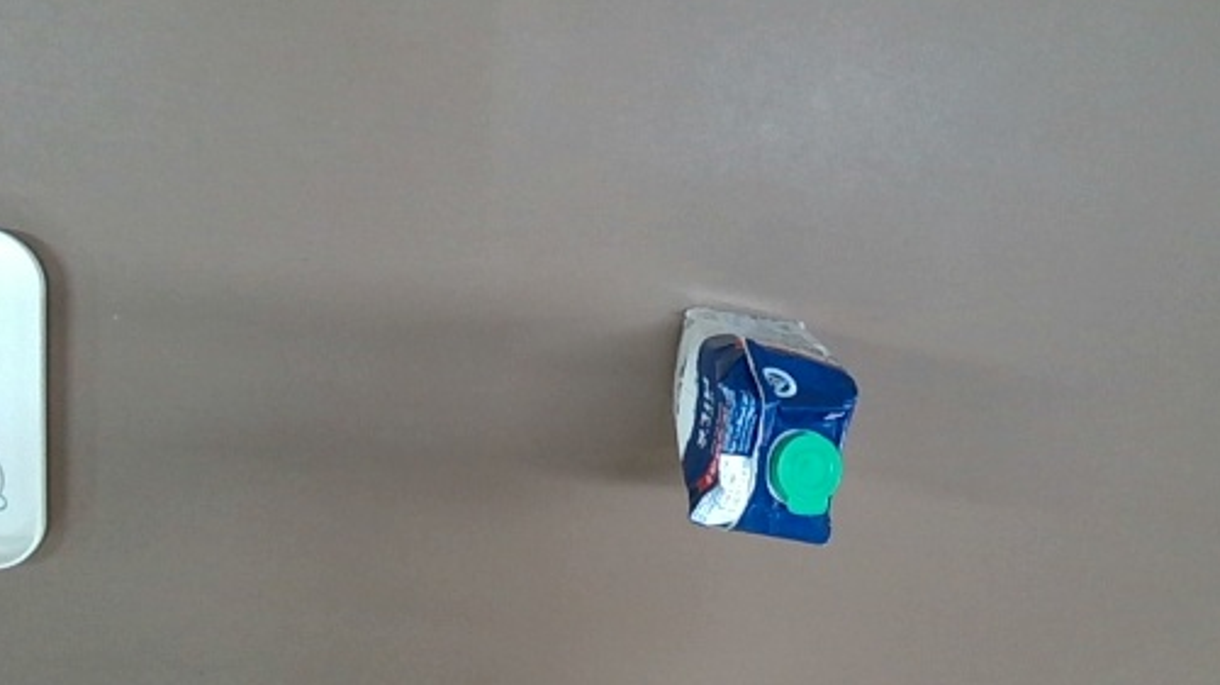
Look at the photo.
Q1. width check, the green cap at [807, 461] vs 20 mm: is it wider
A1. Yes.

